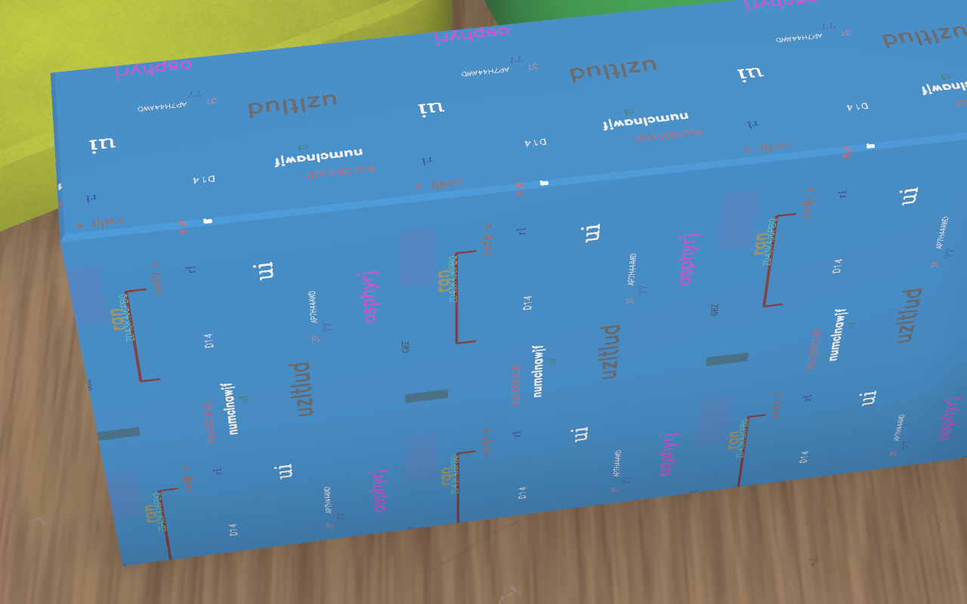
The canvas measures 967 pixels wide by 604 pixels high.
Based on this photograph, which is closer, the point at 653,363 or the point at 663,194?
the point at 663,194

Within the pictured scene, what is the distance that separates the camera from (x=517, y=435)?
0.434m

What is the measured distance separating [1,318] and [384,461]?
99 mm

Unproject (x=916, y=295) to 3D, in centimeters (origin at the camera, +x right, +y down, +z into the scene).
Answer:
(7.7, -0.1, 42.2)

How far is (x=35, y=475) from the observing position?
1.507 feet

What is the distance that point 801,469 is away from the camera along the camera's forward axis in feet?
1.496

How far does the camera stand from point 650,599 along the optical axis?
0.441 meters

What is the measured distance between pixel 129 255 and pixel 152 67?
3.8cm

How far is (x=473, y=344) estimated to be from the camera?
41.2cm

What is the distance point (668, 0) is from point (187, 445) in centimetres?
15.2

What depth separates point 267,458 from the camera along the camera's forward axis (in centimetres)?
42.7

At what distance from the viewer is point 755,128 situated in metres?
0.393

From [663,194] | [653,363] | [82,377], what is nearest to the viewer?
[663,194]

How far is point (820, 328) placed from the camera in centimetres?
42.4

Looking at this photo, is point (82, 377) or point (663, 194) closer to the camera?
point (663, 194)

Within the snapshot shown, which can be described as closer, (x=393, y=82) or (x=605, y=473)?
(x=393, y=82)

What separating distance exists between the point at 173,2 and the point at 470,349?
16.7 centimetres

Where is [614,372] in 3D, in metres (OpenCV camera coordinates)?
(0.023, 0.013, 0.424)

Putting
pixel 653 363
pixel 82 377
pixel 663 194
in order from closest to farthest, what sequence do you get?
pixel 663 194 → pixel 653 363 → pixel 82 377

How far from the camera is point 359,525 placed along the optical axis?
0.447 metres

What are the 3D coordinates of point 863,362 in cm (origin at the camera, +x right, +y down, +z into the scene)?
(6.9, 1.1, 43.4)

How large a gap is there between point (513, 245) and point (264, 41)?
0.160 metres

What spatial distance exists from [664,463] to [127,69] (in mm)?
126
